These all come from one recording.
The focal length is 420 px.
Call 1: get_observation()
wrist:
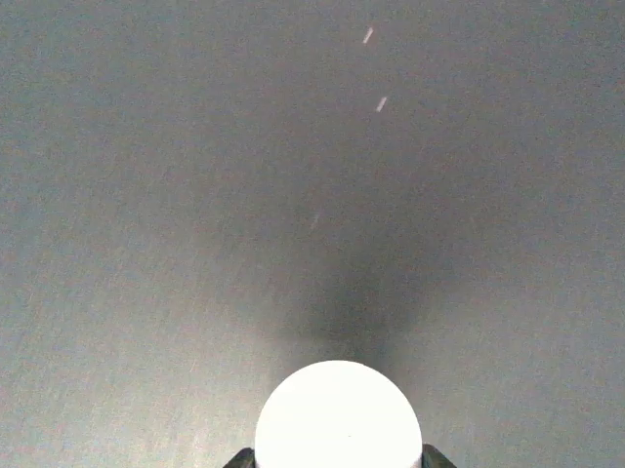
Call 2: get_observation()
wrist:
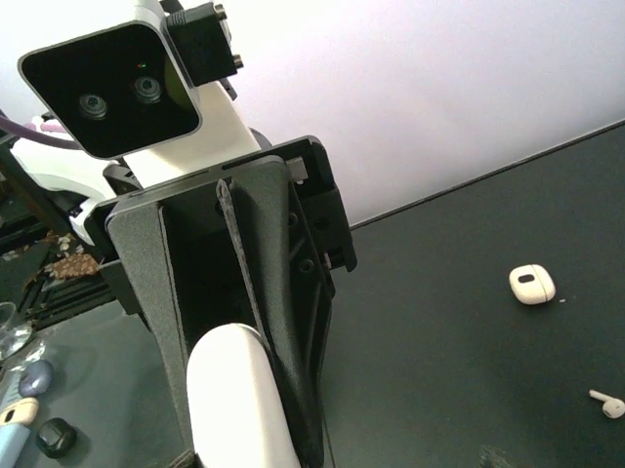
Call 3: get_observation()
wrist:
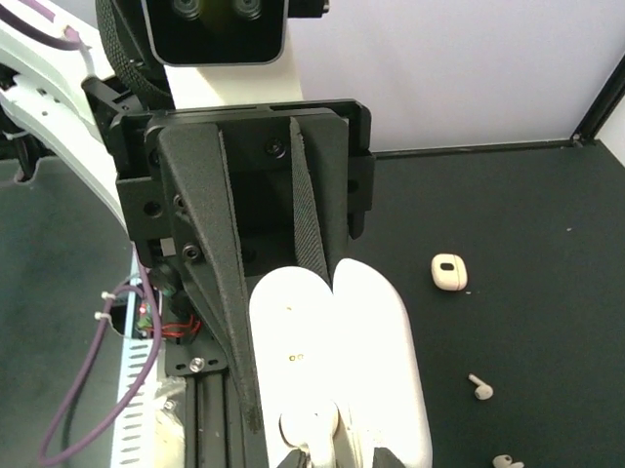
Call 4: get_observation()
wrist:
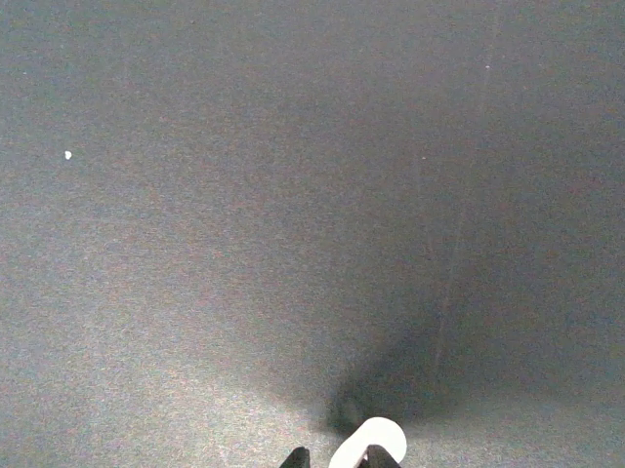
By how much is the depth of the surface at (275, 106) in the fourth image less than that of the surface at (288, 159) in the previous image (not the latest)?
3.3 cm
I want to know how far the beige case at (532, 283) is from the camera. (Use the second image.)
49.1 cm
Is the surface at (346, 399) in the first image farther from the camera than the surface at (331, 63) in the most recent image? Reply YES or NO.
NO
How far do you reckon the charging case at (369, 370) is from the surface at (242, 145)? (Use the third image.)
9.2 cm
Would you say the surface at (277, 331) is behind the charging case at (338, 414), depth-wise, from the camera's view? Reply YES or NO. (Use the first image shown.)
YES
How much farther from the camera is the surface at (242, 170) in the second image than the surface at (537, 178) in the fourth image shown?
3.4 cm
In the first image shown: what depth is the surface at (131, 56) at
14.4 cm
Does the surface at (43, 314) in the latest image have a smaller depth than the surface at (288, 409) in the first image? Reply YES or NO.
NO
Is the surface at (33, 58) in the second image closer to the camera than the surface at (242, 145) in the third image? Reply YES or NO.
YES
